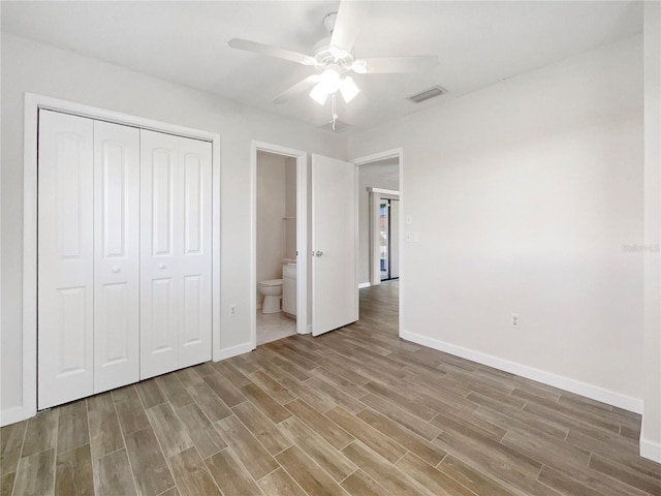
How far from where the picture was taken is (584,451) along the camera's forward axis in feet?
5.24

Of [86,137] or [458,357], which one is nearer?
[86,137]

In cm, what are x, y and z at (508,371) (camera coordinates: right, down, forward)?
(155, 108, 249)

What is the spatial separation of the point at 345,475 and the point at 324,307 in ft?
6.78

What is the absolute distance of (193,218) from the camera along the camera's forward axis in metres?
2.59

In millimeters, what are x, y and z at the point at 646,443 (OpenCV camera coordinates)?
(1710, 1061, 1551)

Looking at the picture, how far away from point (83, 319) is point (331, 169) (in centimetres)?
272

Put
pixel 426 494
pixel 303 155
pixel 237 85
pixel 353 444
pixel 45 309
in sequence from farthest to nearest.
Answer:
pixel 303 155 > pixel 237 85 > pixel 45 309 > pixel 353 444 > pixel 426 494

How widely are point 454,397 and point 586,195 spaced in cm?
177

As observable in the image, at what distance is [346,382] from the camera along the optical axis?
7.66 feet

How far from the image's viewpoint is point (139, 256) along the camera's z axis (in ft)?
7.63

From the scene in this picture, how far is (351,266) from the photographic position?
3803 mm

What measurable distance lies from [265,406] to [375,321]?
7.24 ft

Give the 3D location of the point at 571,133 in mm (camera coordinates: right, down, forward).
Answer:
(1817, -860, 2156)

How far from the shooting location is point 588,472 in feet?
4.77

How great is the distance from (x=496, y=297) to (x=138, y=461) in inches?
111

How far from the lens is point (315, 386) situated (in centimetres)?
226

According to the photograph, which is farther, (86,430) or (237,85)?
(237,85)

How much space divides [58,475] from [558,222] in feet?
11.5

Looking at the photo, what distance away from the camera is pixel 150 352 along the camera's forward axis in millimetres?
2389

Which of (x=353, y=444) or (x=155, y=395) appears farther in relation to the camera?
(x=155, y=395)

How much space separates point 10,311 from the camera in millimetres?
1846

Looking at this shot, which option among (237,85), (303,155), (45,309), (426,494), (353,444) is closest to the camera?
(426,494)
